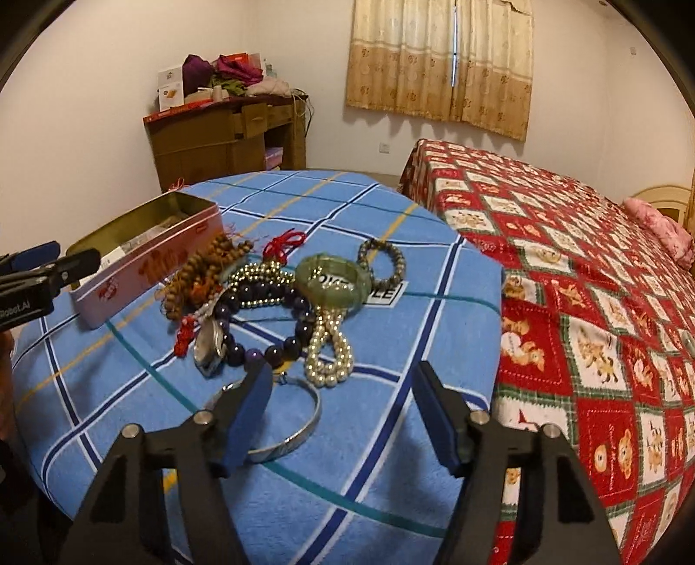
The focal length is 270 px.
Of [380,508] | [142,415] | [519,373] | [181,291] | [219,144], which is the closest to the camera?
[380,508]

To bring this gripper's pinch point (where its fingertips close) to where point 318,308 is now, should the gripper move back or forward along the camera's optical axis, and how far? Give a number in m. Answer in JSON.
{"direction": "forward", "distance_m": 0.068}

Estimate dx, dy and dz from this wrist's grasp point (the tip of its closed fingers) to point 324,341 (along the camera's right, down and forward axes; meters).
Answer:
(-0.011, -0.006, 0.050)

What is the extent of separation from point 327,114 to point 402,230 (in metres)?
2.107

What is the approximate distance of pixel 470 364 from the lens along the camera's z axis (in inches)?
5.82

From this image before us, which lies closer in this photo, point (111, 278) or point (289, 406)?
point (289, 406)

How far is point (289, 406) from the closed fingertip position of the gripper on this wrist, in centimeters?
4.1

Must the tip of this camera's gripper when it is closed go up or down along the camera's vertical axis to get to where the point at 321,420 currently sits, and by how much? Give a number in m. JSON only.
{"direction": "down", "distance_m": 0.030}

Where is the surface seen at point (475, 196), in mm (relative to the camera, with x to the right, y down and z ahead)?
(271, -198, 452)

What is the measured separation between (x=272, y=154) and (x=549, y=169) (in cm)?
230.0

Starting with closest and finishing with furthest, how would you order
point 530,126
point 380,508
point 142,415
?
point 380,508 → point 142,415 → point 530,126

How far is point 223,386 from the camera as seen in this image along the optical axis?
5.74 inches

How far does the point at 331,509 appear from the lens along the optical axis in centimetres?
9.2

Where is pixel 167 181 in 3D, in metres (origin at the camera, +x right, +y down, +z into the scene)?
(-0.987, -0.663, 1.196)

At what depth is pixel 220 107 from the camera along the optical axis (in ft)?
2.968

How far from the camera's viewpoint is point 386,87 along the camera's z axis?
1.545 metres

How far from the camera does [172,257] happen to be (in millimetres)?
241

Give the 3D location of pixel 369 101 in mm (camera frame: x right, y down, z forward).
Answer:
(230, -1509, 1655)

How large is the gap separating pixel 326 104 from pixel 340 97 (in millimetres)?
133

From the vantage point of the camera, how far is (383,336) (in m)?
0.179

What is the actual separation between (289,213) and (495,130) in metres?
2.143

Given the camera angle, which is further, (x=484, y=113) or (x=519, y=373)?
(x=484, y=113)

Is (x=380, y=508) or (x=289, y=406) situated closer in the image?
(x=380, y=508)

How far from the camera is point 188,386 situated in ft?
0.488

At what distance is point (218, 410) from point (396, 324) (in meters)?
0.136

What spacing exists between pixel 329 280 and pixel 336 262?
2.5 centimetres

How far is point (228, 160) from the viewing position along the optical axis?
1091 mm
